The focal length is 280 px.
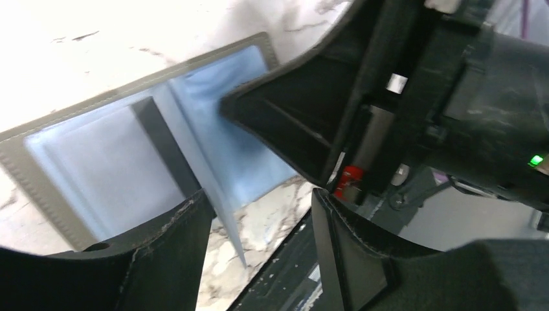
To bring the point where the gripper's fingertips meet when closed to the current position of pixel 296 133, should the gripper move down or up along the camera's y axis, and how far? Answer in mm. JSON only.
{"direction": "up", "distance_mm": 32}

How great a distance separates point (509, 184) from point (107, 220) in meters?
0.19

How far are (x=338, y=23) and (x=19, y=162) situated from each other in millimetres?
161

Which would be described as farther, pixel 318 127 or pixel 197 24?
pixel 197 24

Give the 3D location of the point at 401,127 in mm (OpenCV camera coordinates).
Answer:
(43, -11, 98)

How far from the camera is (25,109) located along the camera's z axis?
133 millimetres

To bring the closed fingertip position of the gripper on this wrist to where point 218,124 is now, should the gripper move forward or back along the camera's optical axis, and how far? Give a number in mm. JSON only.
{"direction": "forward", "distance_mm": 35}

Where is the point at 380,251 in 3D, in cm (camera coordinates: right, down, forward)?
(2.4, 2.2, 6.6)

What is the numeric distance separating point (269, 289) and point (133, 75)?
0.19 m

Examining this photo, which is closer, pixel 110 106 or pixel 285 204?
pixel 110 106

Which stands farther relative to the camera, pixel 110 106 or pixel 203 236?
pixel 110 106

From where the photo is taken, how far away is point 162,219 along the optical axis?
0.10 m

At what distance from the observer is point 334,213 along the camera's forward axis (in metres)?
0.10

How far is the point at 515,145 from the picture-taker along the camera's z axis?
0.09m

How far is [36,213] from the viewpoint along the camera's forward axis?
14.3 centimetres

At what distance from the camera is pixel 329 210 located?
10.8 cm

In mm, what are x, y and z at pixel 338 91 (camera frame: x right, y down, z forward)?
(26, -29, 120)

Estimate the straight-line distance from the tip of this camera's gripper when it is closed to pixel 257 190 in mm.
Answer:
62

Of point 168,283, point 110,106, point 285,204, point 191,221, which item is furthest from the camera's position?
point 285,204

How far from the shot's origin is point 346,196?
12.4cm

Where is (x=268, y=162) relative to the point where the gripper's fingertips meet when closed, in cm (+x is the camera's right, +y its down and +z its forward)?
(0.1, -1.6, 6.0)

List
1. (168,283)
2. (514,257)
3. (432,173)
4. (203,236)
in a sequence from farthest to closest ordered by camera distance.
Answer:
(432,173) → (203,236) → (168,283) → (514,257)

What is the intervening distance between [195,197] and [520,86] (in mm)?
127

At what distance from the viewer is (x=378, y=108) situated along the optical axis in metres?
0.10

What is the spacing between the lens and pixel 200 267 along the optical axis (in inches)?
4.71

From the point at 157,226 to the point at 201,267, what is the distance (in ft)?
0.13

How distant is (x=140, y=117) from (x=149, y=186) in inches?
1.64
